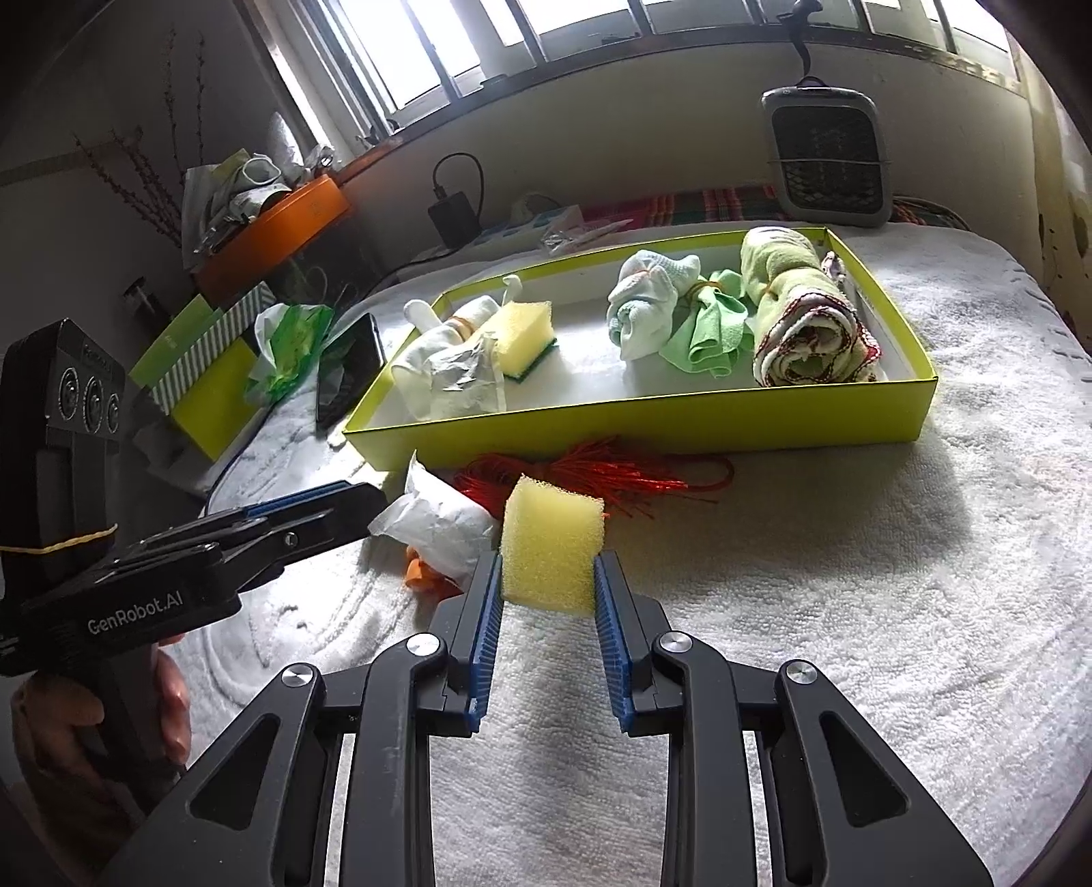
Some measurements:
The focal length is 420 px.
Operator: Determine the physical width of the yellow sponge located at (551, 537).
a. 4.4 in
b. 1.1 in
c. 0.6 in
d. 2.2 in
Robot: b. 1.1 in
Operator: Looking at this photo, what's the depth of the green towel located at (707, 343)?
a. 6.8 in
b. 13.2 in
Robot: a. 6.8 in
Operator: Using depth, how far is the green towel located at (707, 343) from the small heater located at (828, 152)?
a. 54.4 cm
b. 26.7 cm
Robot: b. 26.7 cm
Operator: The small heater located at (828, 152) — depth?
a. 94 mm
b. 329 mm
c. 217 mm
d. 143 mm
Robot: c. 217 mm
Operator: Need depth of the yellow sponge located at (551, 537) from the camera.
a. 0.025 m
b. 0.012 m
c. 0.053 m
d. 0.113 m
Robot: d. 0.113 m
